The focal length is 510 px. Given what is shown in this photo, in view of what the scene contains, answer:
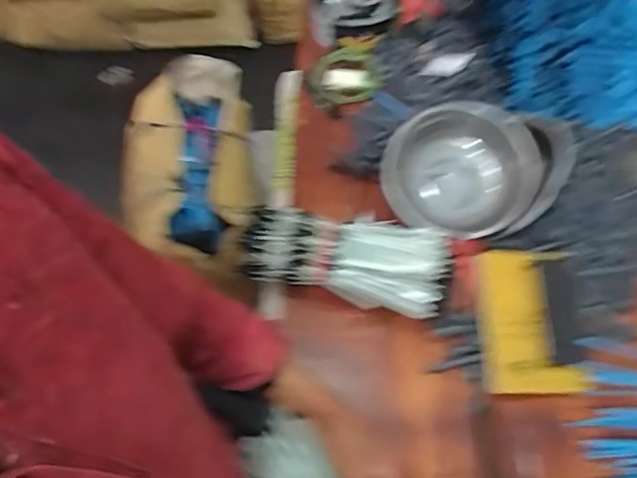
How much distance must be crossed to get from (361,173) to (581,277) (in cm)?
42.4

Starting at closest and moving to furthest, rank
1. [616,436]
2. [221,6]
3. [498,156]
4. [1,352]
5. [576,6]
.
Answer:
1. [1,352]
2. [616,436]
3. [498,156]
4. [576,6]
5. [221,6]

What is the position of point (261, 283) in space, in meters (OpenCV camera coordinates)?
(-0.096, 0.075, 0.854)

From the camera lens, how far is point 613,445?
709mm

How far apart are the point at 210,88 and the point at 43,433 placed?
1077 mm

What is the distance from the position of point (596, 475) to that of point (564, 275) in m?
0.305

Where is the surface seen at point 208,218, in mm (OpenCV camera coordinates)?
(-209, -39, 958)

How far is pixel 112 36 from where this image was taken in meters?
2.496

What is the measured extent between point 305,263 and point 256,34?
1938mm

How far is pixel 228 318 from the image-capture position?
52.5 cm

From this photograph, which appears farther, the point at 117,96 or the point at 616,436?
the point at 117,96

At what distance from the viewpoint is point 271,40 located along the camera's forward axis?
254.4 centimetres

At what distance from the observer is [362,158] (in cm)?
97.4

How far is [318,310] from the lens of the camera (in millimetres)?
836

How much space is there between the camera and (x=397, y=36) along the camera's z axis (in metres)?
1.171

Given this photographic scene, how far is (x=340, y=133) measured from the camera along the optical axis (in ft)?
3.378

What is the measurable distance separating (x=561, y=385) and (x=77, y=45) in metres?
2.610

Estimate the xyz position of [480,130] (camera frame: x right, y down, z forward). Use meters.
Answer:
(0.277, -0.186, 0.865)

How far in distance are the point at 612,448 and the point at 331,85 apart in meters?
0.828

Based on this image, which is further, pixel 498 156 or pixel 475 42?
pixel 475 42

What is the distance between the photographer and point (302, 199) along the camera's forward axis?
0.977 metres

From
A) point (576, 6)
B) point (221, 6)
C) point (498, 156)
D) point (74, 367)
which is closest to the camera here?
point (74, 367)
